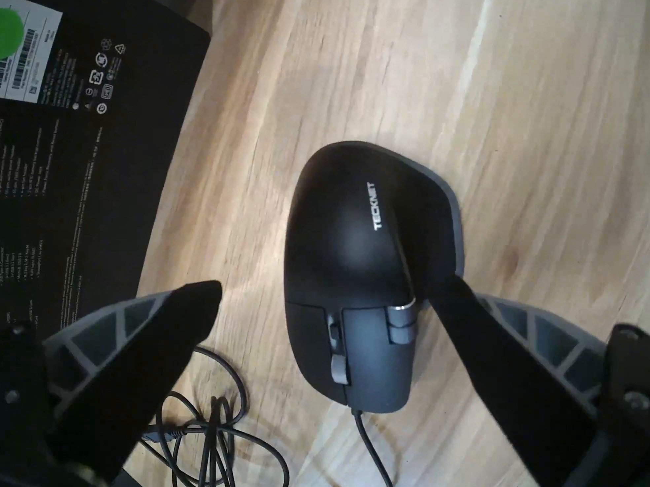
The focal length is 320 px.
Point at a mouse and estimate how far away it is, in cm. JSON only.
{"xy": [355, 278], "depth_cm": 11.5}
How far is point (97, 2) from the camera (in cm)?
11.8
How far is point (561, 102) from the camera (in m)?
0.125
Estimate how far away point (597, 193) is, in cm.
12.2
